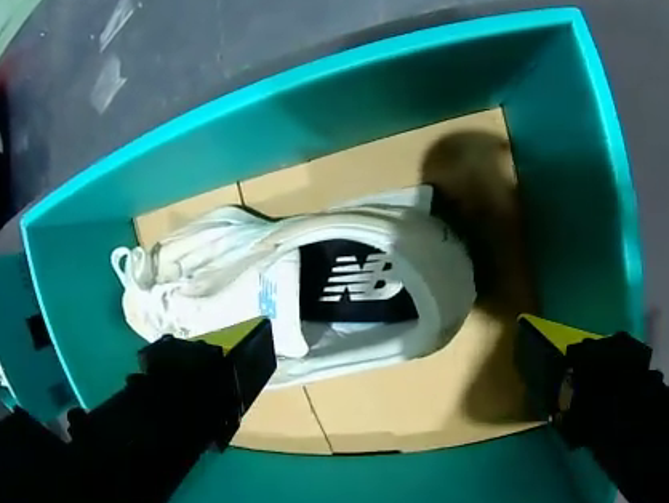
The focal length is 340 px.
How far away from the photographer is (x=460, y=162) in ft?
0.71

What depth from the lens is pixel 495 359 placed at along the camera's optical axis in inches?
9.50

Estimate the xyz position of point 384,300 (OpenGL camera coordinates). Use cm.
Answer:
(3.0, -3.0, -20.1)

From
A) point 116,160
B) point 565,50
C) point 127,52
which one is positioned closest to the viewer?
point 565,50

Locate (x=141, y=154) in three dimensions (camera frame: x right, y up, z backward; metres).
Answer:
(-0.088, 0.039, -0.131)

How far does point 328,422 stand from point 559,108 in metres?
0.31

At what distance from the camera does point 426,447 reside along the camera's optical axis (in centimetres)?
27.4

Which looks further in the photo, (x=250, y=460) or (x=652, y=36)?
(x=250, y=460)

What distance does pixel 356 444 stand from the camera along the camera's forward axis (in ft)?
0.96

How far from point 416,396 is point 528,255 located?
148 mm

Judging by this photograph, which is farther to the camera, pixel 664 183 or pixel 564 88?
pixel 664 183

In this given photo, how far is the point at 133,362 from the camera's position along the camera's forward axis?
0.27m

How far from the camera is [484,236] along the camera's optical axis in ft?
0.73

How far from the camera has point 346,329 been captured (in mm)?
206

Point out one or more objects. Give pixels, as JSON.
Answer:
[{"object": "cream sneaker", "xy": [428, 269]}]

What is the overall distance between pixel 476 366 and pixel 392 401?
0.254ft

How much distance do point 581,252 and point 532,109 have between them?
0.08 metres

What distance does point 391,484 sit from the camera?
24.6 cm
